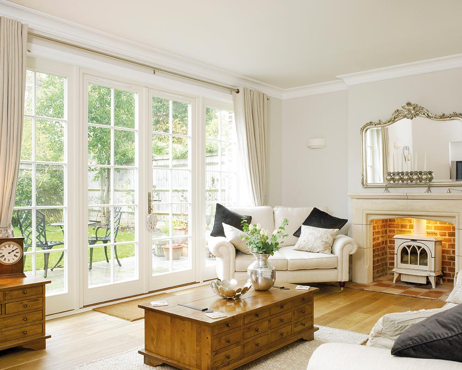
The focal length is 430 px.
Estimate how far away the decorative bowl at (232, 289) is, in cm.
301.6
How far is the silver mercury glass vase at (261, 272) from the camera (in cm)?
326.6
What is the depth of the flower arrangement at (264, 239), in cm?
326.6
